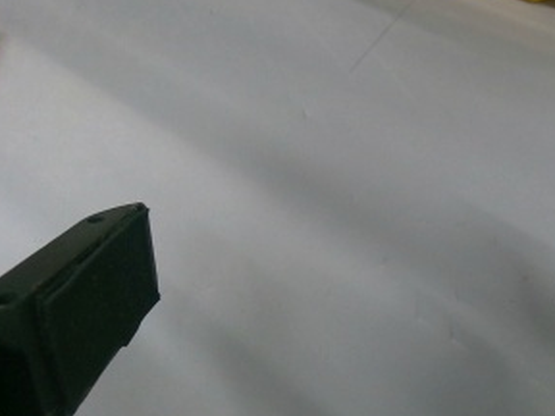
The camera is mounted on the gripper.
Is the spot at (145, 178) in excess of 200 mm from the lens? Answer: no
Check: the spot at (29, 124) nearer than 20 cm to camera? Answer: yes
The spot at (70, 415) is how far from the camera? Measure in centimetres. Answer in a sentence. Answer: Seen from the camera, the spot at (70, 415) lies at a depth of 6.5 cm.
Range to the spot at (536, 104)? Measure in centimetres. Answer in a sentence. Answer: The z-distance from the camera to the spot at (536, 104) is 14.7 cm.
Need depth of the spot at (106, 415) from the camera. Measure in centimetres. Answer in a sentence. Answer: Relative to the camera, the spot at (106, 415) sits at a depth of 10.9 cm.
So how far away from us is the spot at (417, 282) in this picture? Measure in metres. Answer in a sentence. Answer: Along the camera's viewing axis, the spot at (417, 282) is 0.119 m out.
